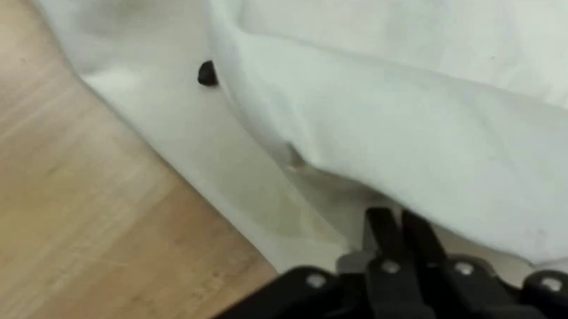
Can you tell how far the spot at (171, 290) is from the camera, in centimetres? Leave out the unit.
26.1
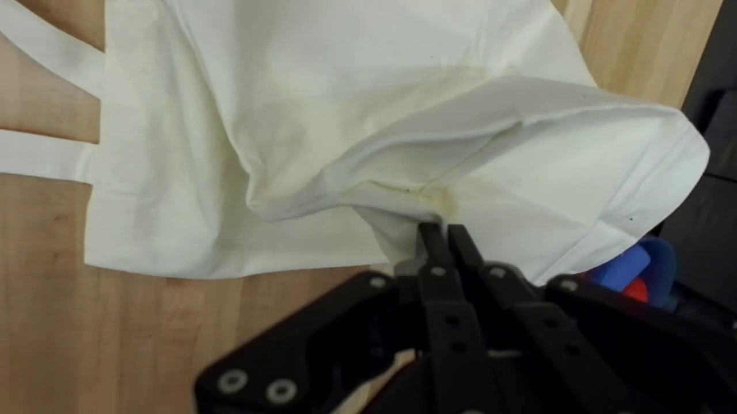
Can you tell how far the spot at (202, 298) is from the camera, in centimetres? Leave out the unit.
31.0
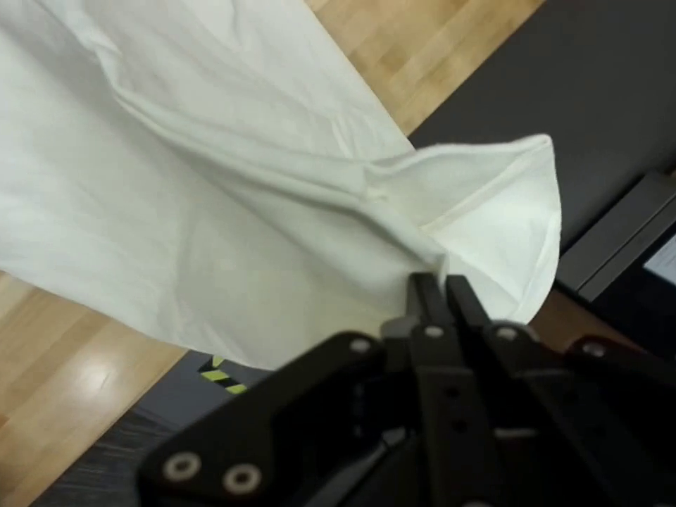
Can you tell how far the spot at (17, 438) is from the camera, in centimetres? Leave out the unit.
52.5
